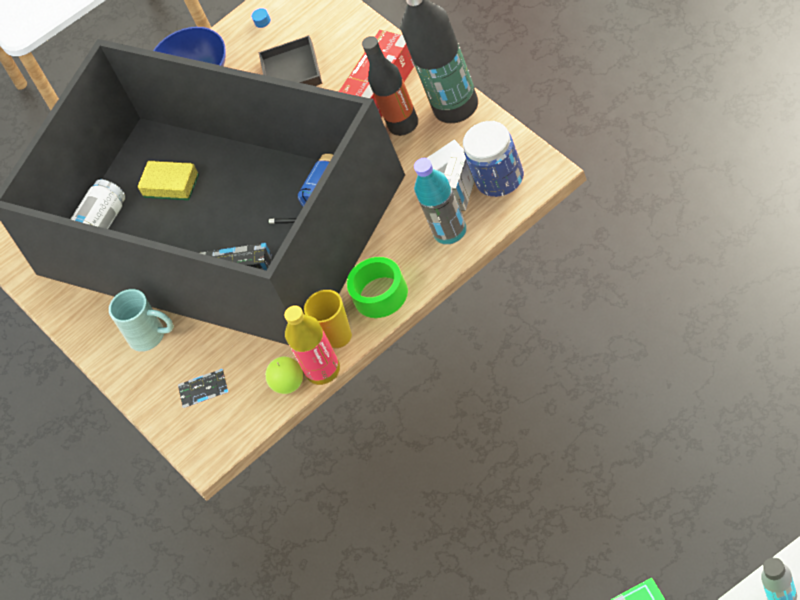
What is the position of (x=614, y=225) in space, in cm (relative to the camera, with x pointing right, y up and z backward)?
(44.7, 15.5, -489.5)

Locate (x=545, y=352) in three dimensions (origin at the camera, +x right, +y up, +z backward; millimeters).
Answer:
(295, -106, -4757)

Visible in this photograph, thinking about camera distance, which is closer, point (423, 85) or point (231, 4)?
point (423, 85)

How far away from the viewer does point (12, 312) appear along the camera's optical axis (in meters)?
5.20

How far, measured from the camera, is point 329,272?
162.33 inches

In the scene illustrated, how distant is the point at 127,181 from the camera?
4460 mm

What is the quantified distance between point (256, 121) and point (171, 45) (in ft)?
1.13

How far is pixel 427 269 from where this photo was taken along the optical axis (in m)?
4.15

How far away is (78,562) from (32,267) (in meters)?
0.71

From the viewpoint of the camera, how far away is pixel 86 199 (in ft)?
14.34

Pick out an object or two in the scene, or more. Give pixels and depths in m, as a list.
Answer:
- mug [138, 320]: 4.147 m

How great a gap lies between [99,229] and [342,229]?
426 mm

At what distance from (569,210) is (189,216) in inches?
37.37

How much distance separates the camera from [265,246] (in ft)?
13.88

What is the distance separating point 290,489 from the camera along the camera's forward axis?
4730 millimetres

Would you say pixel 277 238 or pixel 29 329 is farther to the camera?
pixel 29 329

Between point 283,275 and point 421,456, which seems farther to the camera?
point 421,456

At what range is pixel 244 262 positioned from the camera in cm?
421.9
